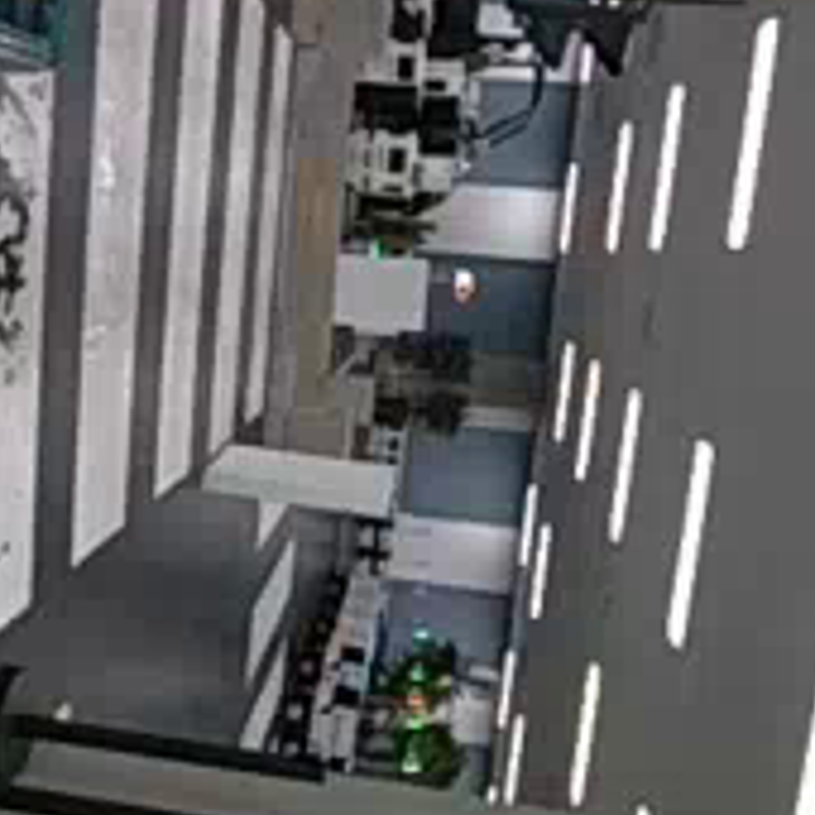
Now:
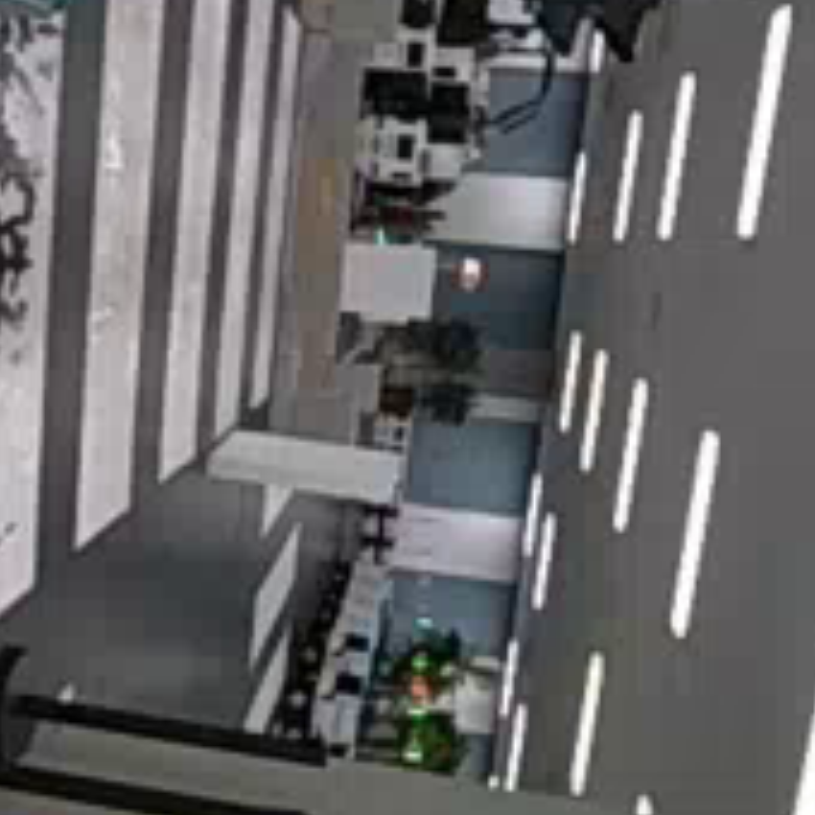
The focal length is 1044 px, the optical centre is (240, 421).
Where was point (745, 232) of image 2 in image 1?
[736, 242]
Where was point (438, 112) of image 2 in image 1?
[429, 125]
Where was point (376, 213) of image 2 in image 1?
[368, 226]
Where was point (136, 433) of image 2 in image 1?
[131, 451]
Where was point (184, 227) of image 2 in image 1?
[177, 244]
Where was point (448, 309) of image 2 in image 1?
[441, 320]
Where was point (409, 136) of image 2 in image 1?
[401, 149]
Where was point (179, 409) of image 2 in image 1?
[174, 426]
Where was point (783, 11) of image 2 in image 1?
[770, 23]
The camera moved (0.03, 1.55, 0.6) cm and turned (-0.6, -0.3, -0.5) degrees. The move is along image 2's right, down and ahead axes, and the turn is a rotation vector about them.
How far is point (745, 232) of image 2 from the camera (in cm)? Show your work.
Match in image 1: (736, 242)
Lens distortion: small
Without the rotation = (736, 242) rotated by (0.6, 0.3, 0.5) degrees = (745, 235)
Parallax in y = 235 − 232 = 3 px, too small to triangulate
Estimated depth ≈ 605.9 cm
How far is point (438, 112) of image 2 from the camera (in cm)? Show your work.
Match in image 1: (429, 125)
Lens distortion: small
Without the rotation = (429, 125) rotated by (0.6, 0.3, 0.5) degrees = (438, 115)
Parallax in y = 115 − 112 = 3 px, too small to triangulate
Estimated depth ≈ 937.1 cm
